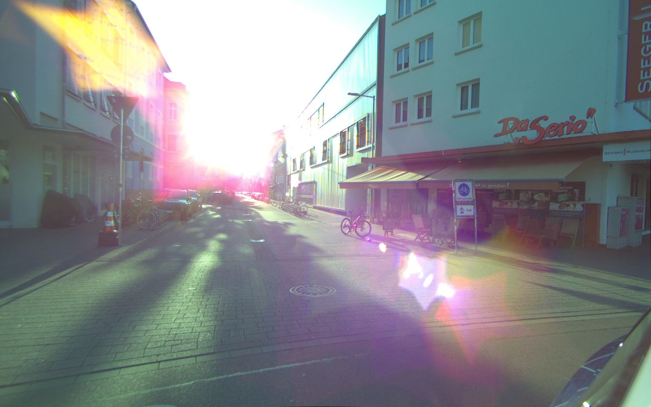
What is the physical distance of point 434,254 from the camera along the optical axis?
31.1ft

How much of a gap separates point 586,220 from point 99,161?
20.7 meters

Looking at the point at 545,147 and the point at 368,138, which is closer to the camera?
the point at 545,147

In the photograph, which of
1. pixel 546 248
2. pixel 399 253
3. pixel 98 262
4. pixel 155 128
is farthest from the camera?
pixel 155 128

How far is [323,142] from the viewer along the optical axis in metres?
32.4

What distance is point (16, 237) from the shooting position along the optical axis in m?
9.46

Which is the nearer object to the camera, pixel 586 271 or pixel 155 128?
pixel 586 271

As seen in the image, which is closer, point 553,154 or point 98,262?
point 98,262

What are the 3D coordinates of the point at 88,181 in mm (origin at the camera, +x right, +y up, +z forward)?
(-10800, 792, 15618)

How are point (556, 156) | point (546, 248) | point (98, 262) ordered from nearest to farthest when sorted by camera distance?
point (98, 262)
point (546, 248)
point (556, 156)

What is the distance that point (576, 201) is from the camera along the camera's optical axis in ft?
38.1

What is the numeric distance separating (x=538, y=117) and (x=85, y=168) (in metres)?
18.6

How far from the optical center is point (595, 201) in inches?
444

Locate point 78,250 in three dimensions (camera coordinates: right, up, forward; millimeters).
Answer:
(-5947, -1204, 8245)

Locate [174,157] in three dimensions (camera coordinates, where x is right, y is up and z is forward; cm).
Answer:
(-1706, 472, 3909)

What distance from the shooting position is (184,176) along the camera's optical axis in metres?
45.3

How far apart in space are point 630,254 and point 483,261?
527 centimetres

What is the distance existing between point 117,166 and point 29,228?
8.89 meters

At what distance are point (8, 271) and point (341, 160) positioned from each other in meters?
22.2

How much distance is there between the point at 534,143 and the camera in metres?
11.6

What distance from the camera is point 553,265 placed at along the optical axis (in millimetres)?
8028

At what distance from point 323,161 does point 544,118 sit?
20876 millimetres

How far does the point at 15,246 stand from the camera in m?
8.24
